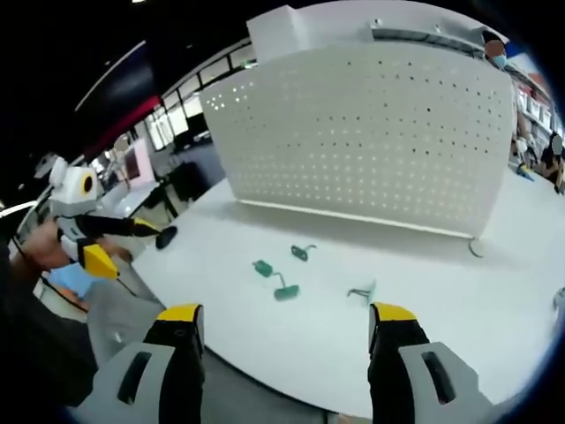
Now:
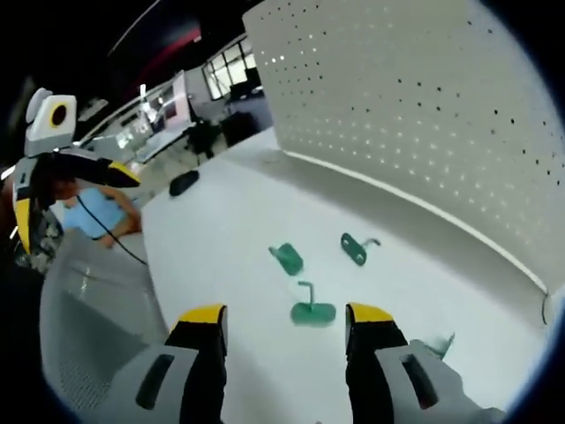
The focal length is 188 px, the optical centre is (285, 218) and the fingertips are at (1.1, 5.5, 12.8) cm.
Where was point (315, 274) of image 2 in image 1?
[281, 269]
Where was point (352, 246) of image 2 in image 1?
[298, 251]
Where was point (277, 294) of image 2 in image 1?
[262, 289]
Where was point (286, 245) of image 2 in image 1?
[260, 260]
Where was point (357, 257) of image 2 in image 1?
[302, 256]
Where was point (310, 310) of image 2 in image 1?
[285, 291]
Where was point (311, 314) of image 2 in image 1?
[286, 293]
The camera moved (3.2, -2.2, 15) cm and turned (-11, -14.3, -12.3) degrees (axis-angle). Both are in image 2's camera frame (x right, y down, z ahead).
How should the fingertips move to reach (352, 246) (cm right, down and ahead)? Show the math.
In image 1: (298, 251)
Lens distortion: small
Corrected for the turn = (298, 251) rotated by (11, 14.3, 12.3) degrees = (342, 223)
Shift in y = 223 − 246 = -23 px
Pixels from centre = 223 − 218 = 5 px
Depth = (focal length × move down − pixels from centre × move ahead) ÷ shift = (188 × (-2.2) − 5 × 15) ÷ (-23) = (-413.6 − 75) ÷ (-23) = -488.6 ÷ (-23) = 21.2 cm
Right of the camera ≈ 8.0 cm
Down from the camera ≈ 3.3 cm
Offset = (right, down, depth) − fingertips = (8.0, 3.3, 21.2) − (1.1, 5.5, 12.8) = (6.9, -2.2, 8.4) cm
Would closing now pinch that exact spot? no
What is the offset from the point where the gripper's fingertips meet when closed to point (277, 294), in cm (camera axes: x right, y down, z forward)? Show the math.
In image 1: (262, 289)
Lens distortion: small
Corrected for the turn = (262, 289) rotated by (11, 14.3, 12.3) degrees = (299, 249)
Shift in y = 249 − 294 = -45 px
Pixels from centre = 249 − 218 = 31 px
Depth = (focal length × move down − pixels from centre × move ahead) ÷ shift = (188 × (-2.2) − 31 × 15) ÷ (-45) = (-413.6 − 465) ÷ (-45) = -878.6 ÷ (-45) = 19.5 cm
Right of the camera ≈ -0.9 cm
Down from the camera ≈ 8.4 cm
Offset = (right, down, depth) − fingertips = (-0.9, 8.4, 19.5) − (1.1, 5.5, 12.8) = (-2.0, 2.9, 6.7) cm
Would closing now pinch that exact spot? no
